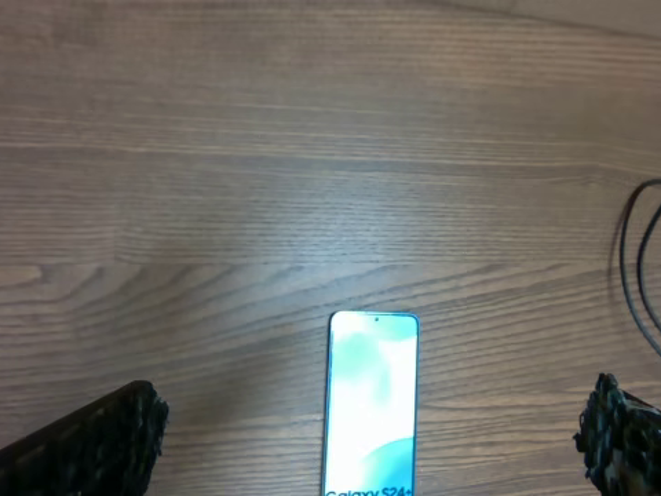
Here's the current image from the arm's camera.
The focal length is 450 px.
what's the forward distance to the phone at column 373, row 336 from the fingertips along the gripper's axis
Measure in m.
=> About 0.230 m
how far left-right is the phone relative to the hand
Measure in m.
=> 0.005 m to the left
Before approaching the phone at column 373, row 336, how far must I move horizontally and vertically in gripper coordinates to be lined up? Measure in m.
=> 0.005 m to the left; 0.156 m down
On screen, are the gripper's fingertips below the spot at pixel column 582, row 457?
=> No
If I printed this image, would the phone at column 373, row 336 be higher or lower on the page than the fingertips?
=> Higher
